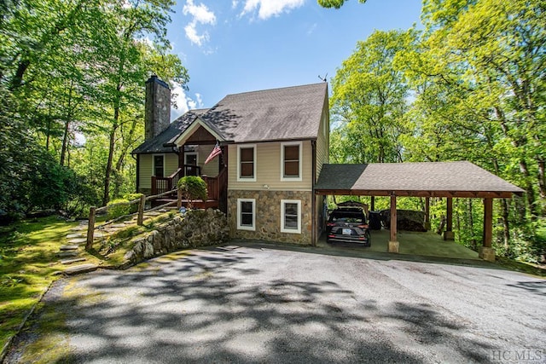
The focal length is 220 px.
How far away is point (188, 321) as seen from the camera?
144 inches

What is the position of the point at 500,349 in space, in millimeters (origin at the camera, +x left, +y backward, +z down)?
(-3255, -3191, 2394)

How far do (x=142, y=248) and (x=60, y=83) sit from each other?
12.9 meters

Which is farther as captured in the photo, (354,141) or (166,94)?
(354,141)

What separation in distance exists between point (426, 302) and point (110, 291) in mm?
6670

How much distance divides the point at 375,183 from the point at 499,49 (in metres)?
8.70

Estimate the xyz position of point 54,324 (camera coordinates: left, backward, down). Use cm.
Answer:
(341, -347, 222)

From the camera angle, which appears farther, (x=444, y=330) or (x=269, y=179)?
(x=269, y=179)

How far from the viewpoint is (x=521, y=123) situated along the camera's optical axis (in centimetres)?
1091

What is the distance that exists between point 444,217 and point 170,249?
2186 cm

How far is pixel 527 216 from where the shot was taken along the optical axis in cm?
1142

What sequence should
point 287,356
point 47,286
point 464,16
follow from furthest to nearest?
point 464,16, point 47,286, point 287,356

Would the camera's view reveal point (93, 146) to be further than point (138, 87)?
Yes

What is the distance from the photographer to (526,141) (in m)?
11.1

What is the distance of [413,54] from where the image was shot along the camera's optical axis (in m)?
15.3

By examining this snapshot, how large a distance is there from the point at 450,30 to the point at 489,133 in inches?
260

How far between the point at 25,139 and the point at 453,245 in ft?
62.1

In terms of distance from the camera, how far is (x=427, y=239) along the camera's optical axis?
43.0 feet

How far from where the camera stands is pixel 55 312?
12.5 ft

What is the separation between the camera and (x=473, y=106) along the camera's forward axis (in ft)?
41.6

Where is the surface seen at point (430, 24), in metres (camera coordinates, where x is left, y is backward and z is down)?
(-10.03, -14.20, -10.06)

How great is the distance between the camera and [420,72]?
1523 cm

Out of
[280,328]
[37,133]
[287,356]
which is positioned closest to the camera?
[287,356]
